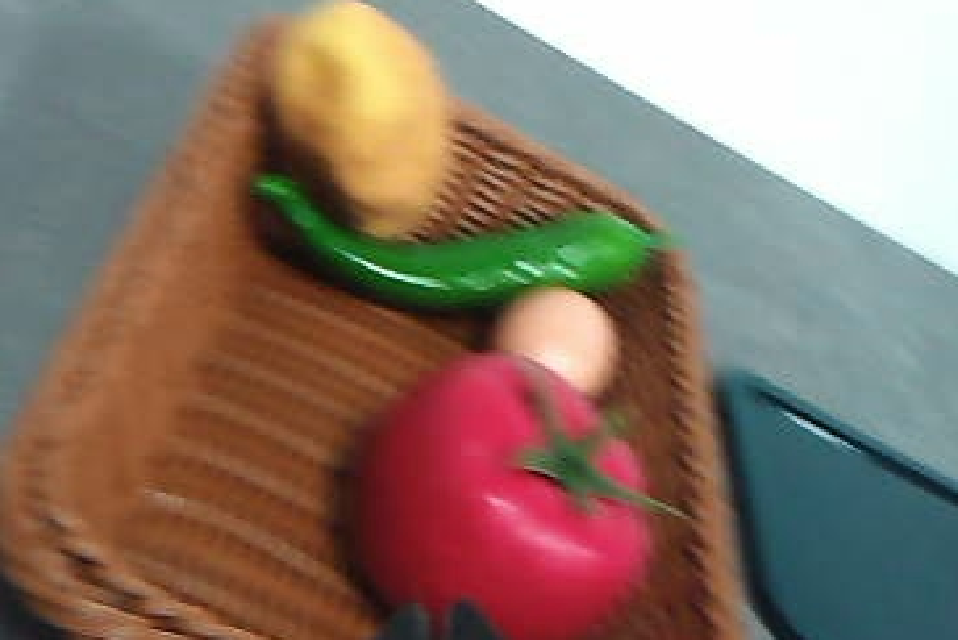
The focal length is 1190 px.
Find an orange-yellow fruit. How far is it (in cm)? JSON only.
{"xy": [359, 111], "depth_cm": 38.4}
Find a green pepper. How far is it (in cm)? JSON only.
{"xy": [459, 264], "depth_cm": 43.8}
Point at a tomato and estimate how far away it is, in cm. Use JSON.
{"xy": [498, 499], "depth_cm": 30.0}
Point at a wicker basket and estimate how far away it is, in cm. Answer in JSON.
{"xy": [143, 483], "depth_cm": 32.6}
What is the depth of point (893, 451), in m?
0.590
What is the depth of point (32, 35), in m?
0.461
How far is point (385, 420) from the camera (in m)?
0.330
